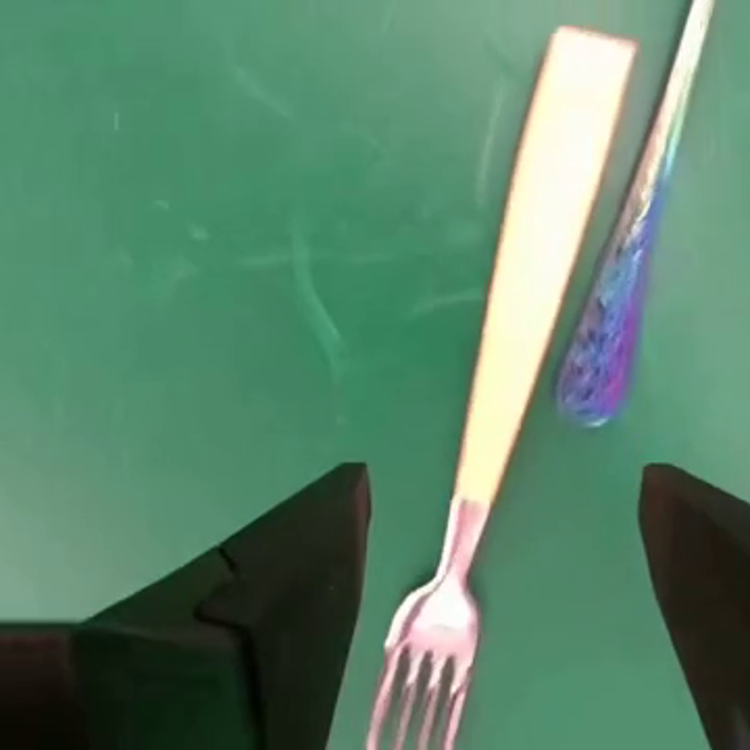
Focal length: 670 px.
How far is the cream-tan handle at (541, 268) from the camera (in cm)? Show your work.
True size ≈ 1.8 cm
Opposite edges: (496, 255), (568, 276)
Size in the image = √((568 - 496)² + (276 - 255)²) = 75 px
Distance = focal length × true size / size in the image = 670 × 1.8 / 75 = 16.1 cm
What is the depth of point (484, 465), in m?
0.177
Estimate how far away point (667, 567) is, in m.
0.094
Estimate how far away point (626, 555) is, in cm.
18.7
